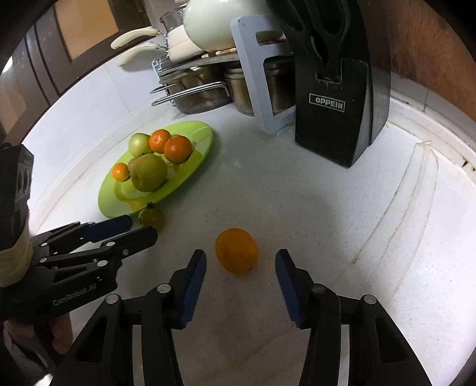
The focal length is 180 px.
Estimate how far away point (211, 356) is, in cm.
10.3
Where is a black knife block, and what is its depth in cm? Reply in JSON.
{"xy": [339, 118], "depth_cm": 14.9}
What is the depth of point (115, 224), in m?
0.161
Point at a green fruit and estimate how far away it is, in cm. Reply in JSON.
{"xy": [149, 169], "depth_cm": 19.8}
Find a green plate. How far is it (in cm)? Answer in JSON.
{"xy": [118, 199], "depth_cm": 23.7}
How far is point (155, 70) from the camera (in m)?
0.364
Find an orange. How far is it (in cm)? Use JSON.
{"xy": [235, 247], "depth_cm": 12.8}
